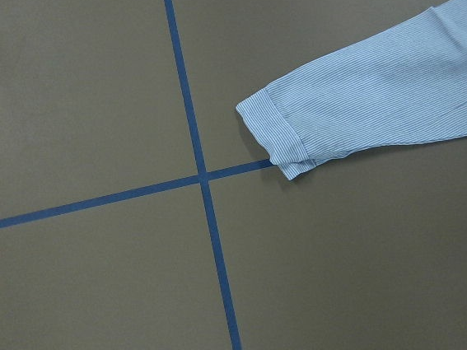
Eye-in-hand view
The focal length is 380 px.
object length the cuff (centimetres) = 11.0
the cuff measured width (centimetres) = 4.1
